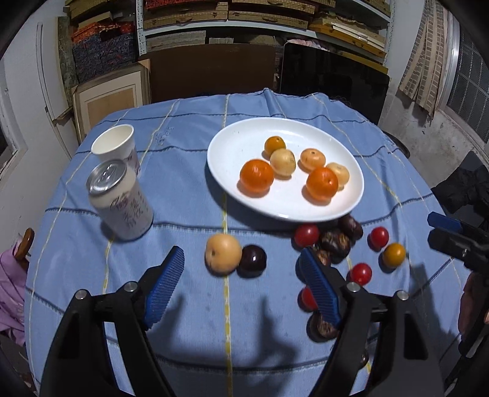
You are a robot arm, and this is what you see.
<question>In centimeters, what is the displacement from the camera's optical center to the cup? Use the axes x right, y down, z forward.</question>
<answer>(-16.3, -7.2, 21.1)</answer>
